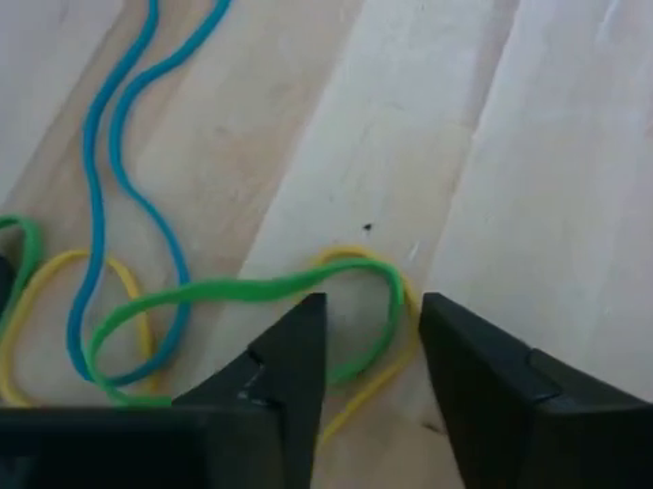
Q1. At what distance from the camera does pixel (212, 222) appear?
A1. 0.114 m

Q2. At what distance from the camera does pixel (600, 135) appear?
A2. 0.112 m

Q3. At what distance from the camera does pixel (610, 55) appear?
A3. 0.119 m

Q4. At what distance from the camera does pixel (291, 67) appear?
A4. 0.128 m

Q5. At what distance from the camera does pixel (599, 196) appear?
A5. 0.108 m

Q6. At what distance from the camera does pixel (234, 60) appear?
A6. 0.131 m

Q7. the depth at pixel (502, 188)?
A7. 0.111 m

